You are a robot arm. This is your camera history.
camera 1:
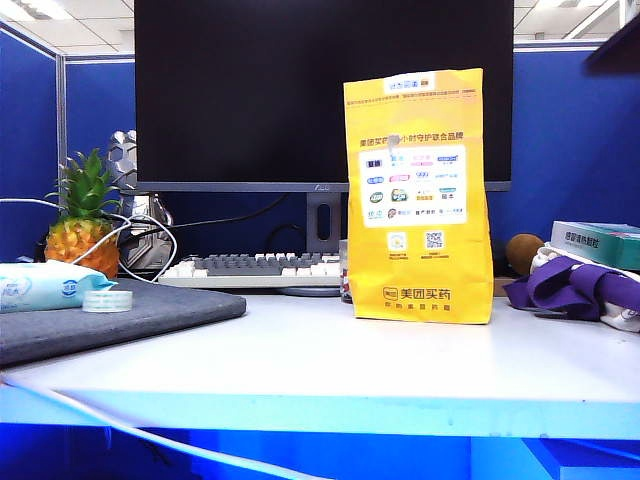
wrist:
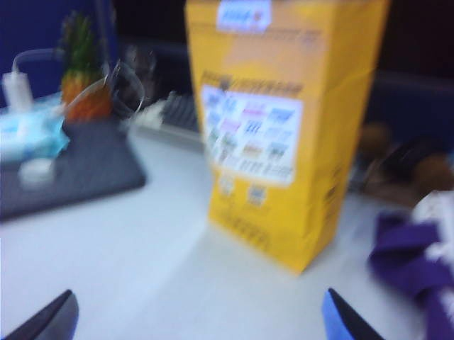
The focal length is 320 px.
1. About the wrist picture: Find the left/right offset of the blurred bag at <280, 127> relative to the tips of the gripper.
right 5.1 centimeters
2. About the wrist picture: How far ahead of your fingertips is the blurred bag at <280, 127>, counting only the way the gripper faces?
approximately 21.8 centimeters
